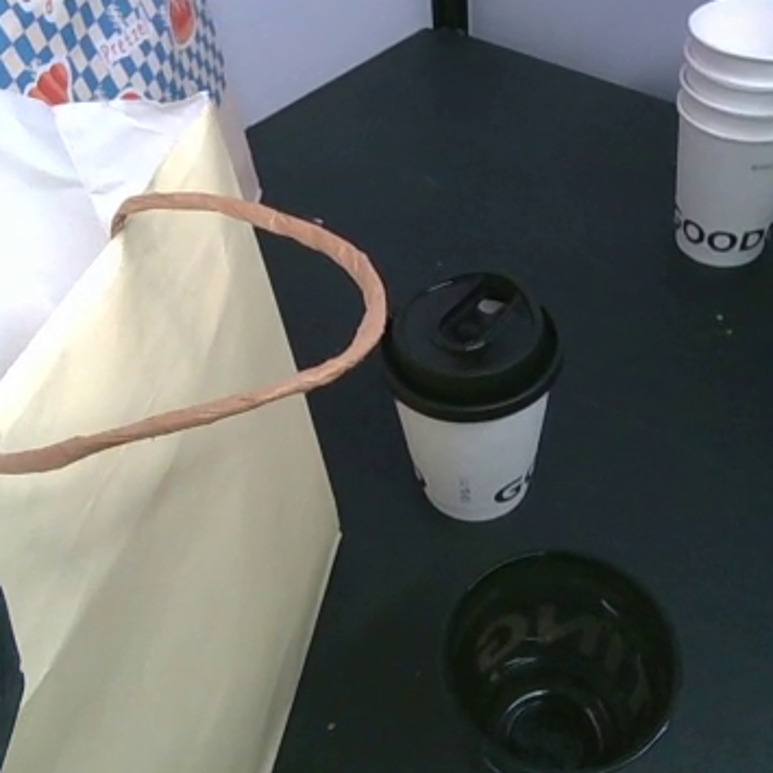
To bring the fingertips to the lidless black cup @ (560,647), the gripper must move 0.067 m right, 0.213 m down and 0.213 m forward.
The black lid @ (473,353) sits 0.295 m from the gripper's fingertips.
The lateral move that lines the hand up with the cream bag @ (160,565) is 0.073 m left.
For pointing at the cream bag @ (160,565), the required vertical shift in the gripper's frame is down.
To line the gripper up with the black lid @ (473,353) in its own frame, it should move 0.028 m right and 0.098 m down.
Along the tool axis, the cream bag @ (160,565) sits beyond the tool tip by 0.123 m.
